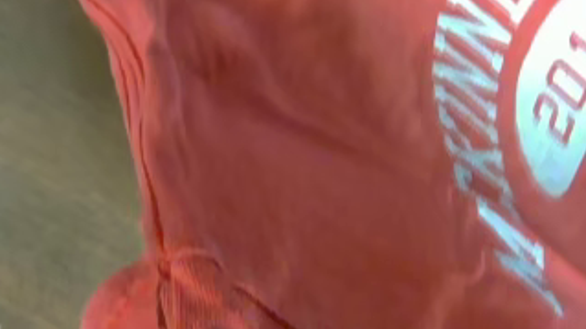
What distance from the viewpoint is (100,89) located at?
0.259 meters

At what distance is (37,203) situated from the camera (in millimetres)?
259

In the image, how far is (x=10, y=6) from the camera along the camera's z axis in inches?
9.64

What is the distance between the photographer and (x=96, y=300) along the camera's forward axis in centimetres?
26.5

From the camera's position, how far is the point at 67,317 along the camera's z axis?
0.269m

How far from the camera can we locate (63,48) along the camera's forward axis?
25.3 cm

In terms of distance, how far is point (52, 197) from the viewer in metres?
0.260

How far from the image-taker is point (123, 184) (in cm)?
26.8
